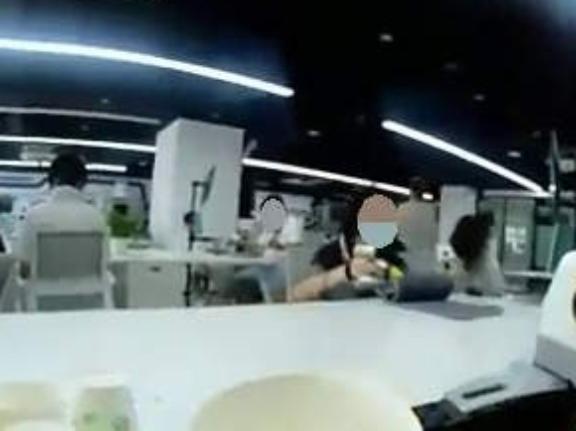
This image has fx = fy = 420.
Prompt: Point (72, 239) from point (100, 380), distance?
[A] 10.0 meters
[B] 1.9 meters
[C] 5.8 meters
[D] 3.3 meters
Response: B

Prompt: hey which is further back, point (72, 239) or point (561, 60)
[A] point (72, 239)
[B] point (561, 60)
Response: B

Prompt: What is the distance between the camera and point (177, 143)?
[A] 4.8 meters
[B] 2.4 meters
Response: A

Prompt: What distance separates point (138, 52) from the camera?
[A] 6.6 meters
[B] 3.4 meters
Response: B

